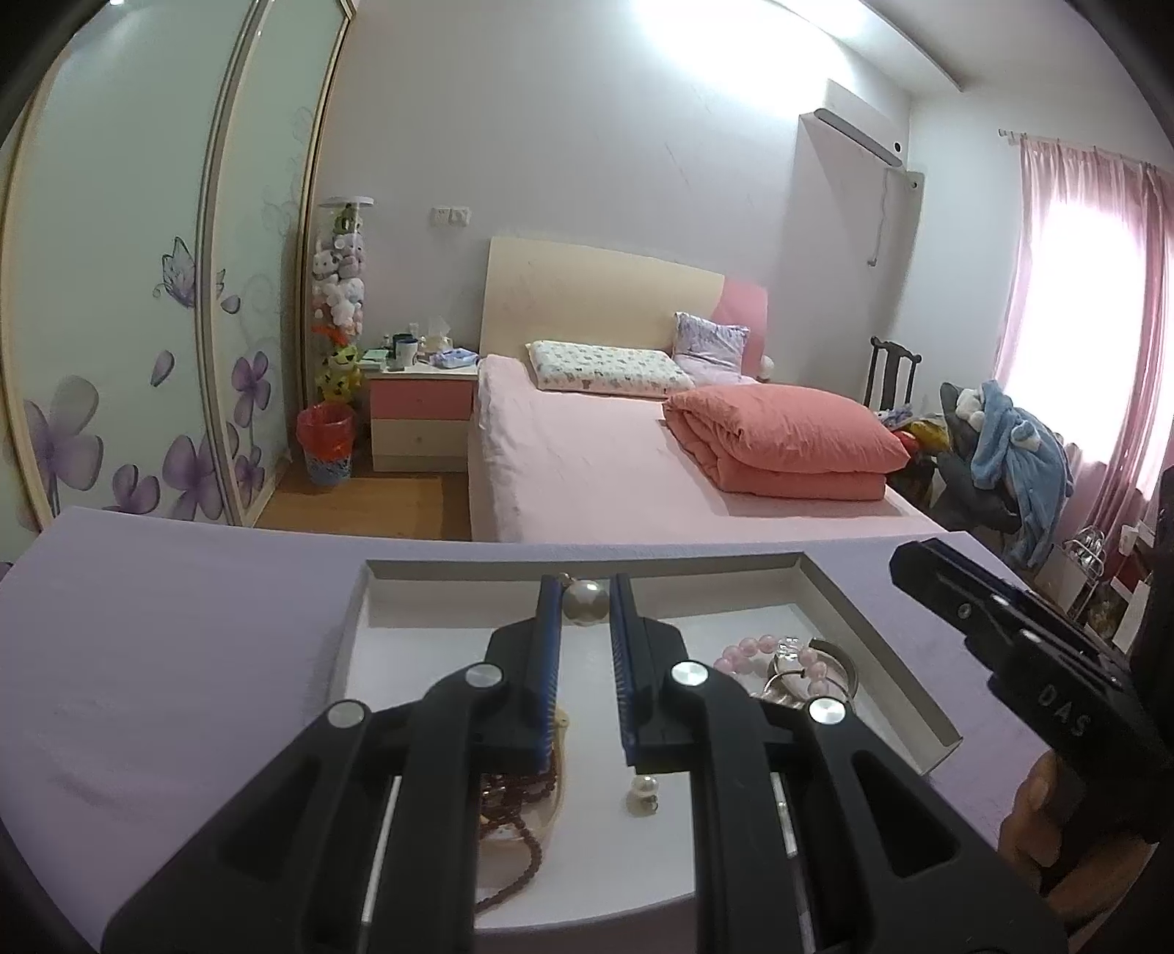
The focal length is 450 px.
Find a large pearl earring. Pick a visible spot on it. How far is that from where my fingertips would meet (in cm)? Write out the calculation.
Where the fingertips would meet: pixel (584, 596), depth ≈ 13.1 cm
Large pearl earring: pixel (584, 604), depth ≈ 12.8 cm
Forward = object depth - fingertip depth = 12.8 - 13.1 = -0.3 cm
Right of the fingertips ≈ 0.0 cm
Down from the fingertips ≈ 0.2 cm
Distance = √(forward² + right² + down²) = √((-0.3)² + 0.0² + 0.2²) = 0.4 cm
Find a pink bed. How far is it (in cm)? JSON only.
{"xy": [624, 455], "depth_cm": 128.9}
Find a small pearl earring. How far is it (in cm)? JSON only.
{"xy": [644, 789], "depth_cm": 17.1}
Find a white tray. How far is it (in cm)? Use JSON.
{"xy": [874, 646], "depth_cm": 24.8}
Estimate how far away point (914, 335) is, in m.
2.264
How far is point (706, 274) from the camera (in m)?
2.054
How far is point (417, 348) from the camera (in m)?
1.800
